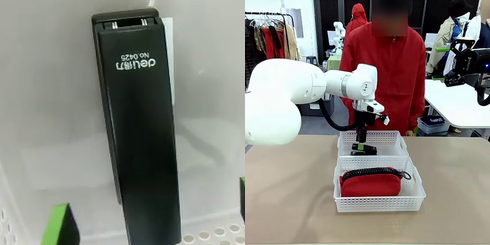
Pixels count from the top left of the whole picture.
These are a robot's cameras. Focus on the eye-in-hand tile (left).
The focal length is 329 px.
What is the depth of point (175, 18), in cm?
16.2
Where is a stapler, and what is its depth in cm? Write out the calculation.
Pixel: (136, 147)
Endpoints: (108, 135), (173, 126)
Apparent size = sqrt((173 - 108)**2 + (135 - 126)**2) = 66 px
Actual size ~ 2.8 cm
Depth = focal length * actual size / apparent size = 329 * 2.8 / 66 = 14.0 cm
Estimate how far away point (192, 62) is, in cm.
17.5
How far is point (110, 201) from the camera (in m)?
0.207
